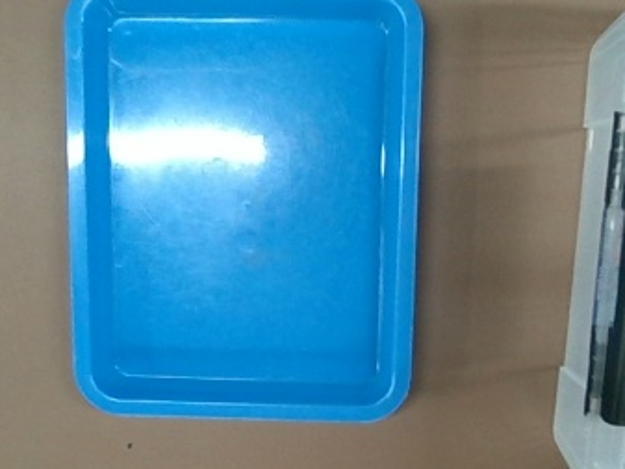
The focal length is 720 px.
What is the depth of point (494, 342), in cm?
58.5
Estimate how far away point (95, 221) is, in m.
0.56
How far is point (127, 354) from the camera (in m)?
0.59
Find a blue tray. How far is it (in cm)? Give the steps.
Position in the image: (245, 108)
Edges: (70, 194), (416, 201)
Size in the image = √((416 - 70)² + (201 - 194)²) = 346 px
Real size ≈ 26.2 cm
Distance = focal length × real size / size in the image = 720 × 26.2 / 346 = 54.5 cm
